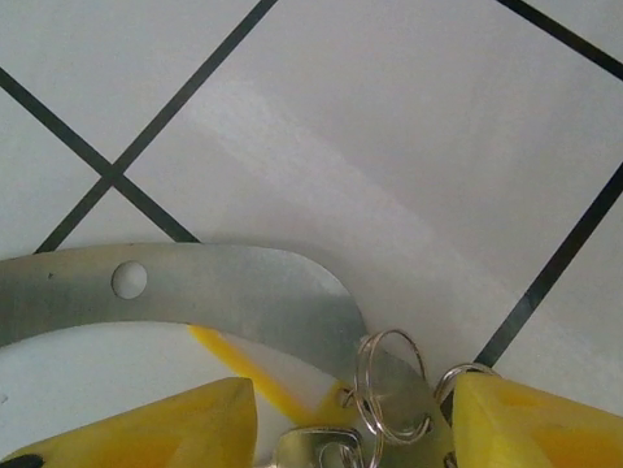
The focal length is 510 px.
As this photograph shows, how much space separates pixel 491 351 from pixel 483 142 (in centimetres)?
5.0

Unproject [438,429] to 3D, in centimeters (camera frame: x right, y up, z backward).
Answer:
(2.8, -4.2, -11.1)

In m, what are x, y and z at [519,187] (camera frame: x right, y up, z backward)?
(0.050, 0.011, -0.119)

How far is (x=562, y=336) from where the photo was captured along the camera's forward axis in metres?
0.11

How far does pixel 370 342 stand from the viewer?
0.386ft

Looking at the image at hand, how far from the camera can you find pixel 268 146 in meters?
0.13

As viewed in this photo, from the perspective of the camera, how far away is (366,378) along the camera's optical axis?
0.12 m

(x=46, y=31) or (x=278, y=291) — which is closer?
(x=278, y=291)

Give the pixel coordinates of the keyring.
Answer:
(373, 403)

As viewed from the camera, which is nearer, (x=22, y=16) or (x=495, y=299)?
(x=495, y=299)

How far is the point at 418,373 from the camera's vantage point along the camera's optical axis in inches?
4.52

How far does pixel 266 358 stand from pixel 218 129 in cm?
5.9

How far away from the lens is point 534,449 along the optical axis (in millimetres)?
65

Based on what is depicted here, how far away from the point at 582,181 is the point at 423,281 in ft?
0.15

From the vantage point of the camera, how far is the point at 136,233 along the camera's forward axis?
13.1 cm

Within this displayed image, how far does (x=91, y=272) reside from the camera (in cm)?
12.9

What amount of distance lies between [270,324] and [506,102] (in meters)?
0.08

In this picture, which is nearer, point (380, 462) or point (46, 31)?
point (380, 462)
